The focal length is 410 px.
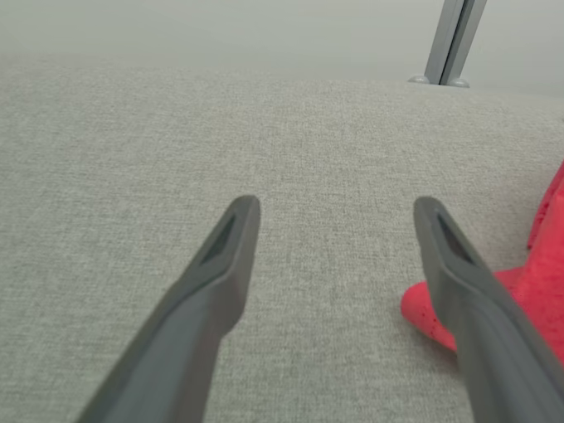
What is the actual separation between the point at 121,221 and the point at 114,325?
0.056m

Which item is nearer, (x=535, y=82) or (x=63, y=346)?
(x=63, y=346)

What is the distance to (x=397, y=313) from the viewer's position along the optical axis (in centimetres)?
16.7

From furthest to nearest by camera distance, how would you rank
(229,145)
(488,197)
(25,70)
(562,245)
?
(25,70) > (229,145) > (488,197) > (562,245)

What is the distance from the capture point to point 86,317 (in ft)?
0.558

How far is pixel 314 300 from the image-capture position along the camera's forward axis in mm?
173

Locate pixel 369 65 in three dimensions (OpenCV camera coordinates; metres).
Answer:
(0.137, -0.232, 0.615)

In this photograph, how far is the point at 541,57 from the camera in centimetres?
57.9

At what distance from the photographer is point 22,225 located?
204 millimetres

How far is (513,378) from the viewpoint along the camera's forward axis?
57 millimetres

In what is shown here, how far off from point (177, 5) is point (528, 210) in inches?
22.16

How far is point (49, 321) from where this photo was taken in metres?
0.169

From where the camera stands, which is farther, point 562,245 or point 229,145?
point 229,145

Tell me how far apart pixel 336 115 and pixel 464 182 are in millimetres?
107

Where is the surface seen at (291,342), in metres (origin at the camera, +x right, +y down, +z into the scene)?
(0.004, 0.050, 0.160)

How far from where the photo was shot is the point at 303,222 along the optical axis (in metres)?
0.204

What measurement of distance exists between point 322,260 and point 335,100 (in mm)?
171

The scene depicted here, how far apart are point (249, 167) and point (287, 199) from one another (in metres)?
0.035

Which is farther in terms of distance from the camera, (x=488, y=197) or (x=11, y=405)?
(x=488, y=197)

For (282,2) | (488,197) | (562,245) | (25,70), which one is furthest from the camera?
(282,2)

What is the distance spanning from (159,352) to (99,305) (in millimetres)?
118

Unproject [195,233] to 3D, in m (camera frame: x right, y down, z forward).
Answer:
(-0.040, 0.010, 0.199)

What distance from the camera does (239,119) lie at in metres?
0.280
